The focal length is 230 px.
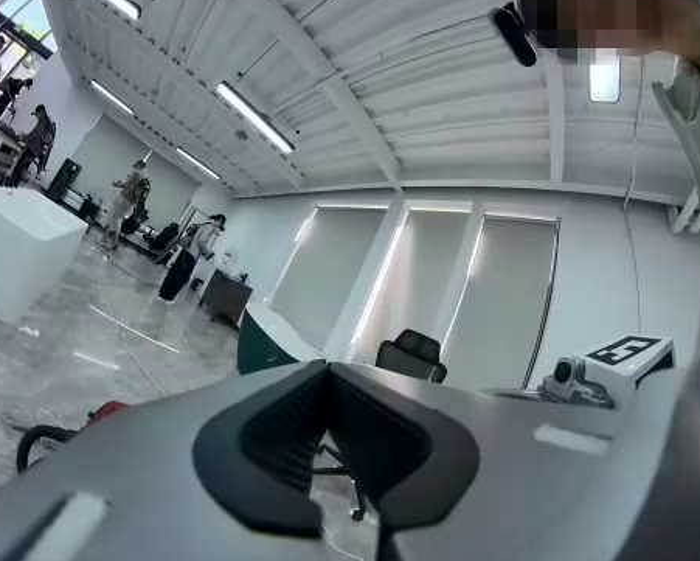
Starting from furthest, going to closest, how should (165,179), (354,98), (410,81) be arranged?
(165,179), (354,98), (410,81)

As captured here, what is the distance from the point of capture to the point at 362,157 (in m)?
2.780

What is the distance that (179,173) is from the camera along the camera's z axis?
4256 mm

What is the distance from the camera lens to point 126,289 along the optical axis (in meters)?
2.248

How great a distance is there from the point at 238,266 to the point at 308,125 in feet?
10.404

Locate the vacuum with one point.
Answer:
[110, 409]

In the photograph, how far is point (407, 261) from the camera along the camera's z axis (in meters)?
2.645

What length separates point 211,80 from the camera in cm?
205.4

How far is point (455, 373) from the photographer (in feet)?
6.496

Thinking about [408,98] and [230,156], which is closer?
[408,98]

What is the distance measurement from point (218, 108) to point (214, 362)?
335.4 cm

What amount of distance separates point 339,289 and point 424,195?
5.213ft

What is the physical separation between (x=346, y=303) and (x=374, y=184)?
1.592 m

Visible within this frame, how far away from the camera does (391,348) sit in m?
1.811

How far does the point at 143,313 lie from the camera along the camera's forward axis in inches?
80.60

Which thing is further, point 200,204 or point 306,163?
point 200,204

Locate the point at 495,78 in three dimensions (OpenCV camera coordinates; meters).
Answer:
(1.144, -1.440, 1.222)

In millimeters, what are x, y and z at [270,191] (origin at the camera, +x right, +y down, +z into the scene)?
(-1691, -1893, 4572)
